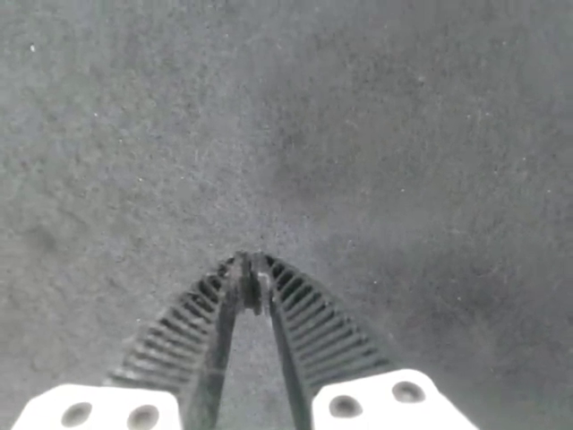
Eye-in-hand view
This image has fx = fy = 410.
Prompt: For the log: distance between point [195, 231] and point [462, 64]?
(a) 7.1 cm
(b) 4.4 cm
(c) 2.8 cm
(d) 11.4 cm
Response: d

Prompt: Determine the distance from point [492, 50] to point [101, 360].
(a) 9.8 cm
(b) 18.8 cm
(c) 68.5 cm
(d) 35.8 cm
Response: b

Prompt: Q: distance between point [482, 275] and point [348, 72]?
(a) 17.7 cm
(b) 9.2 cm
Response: b

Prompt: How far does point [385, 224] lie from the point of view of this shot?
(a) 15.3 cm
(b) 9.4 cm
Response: a

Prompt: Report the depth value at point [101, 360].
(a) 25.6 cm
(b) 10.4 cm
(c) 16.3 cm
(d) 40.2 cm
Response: c

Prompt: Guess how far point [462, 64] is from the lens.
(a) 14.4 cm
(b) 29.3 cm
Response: a

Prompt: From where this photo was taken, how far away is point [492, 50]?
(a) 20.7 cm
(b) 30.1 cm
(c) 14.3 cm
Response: c

